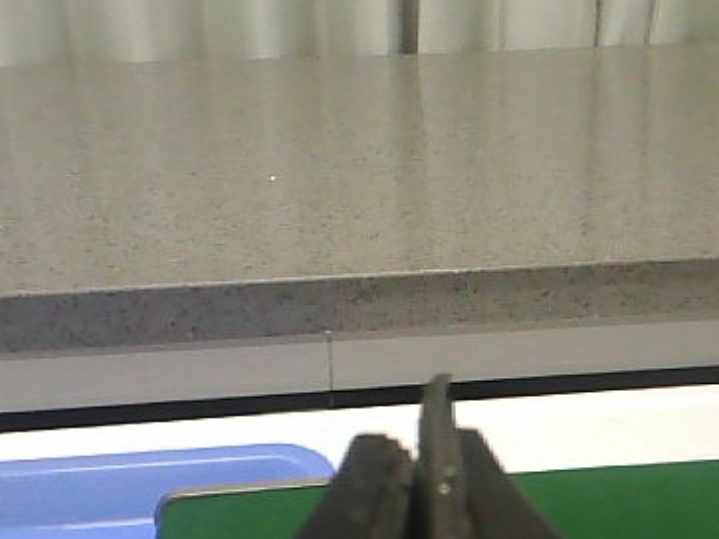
Tell me how far into the scene point (494, 413) sits, measured from the camera.
62.6 cm

Point (38, 482) or point (430, 159), farther from camera?
Point (430, 159)

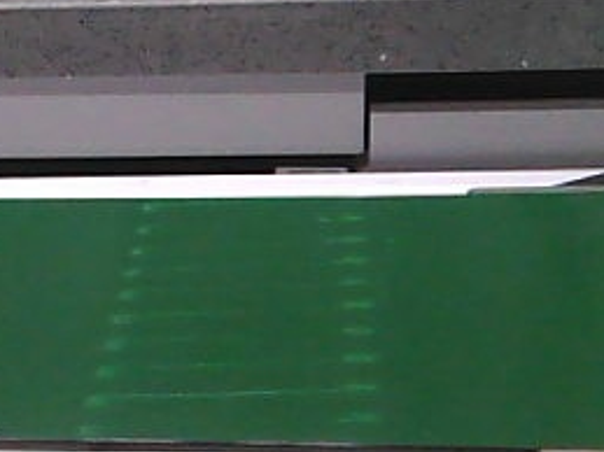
Tell me how far into the scene point (117, 126) sits, measured from the camera.
61.8 cm

Point (521, 110) or point (581, 350), farther from camera?
Point (521, 110)

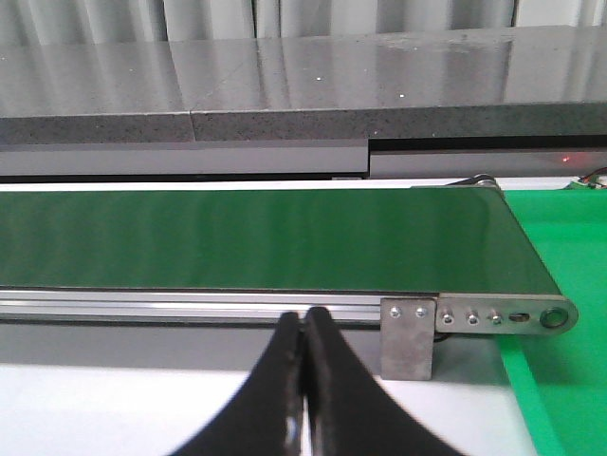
Tell me how far into the scene point (189, 240) sits, measured from the camera.
36.4 cm

Point (338, 140) or point (443, 394), farther from camera?
Point (338, 140)

